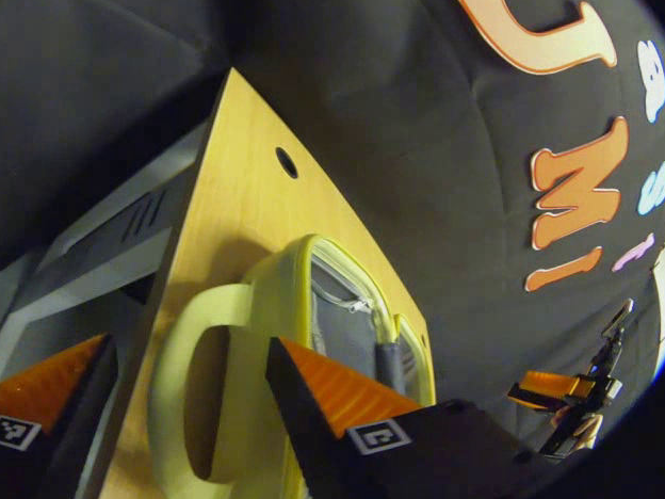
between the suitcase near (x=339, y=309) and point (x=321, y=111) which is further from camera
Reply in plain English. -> That's point (x=321, y=111).
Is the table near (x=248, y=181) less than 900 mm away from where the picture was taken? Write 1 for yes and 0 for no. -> 1
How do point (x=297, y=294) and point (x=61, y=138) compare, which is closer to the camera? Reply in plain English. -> Point (x=297, y=294), by the look of it.
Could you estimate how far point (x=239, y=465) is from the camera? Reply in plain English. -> Point (x=239, y=465) sits about 131 mm away.
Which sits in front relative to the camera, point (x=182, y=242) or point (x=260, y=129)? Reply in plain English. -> Closer: point (x=182, y=242)
